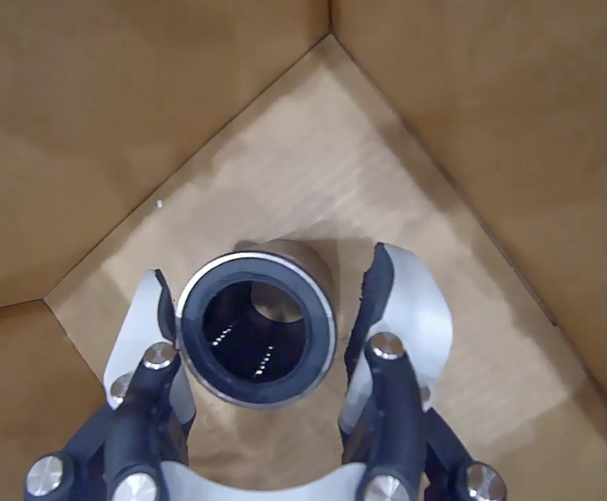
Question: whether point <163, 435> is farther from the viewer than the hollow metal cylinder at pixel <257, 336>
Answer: No.

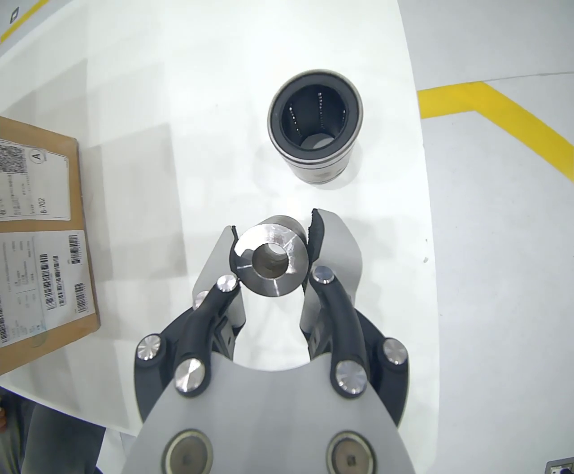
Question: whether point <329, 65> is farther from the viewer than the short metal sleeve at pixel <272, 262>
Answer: Yes.

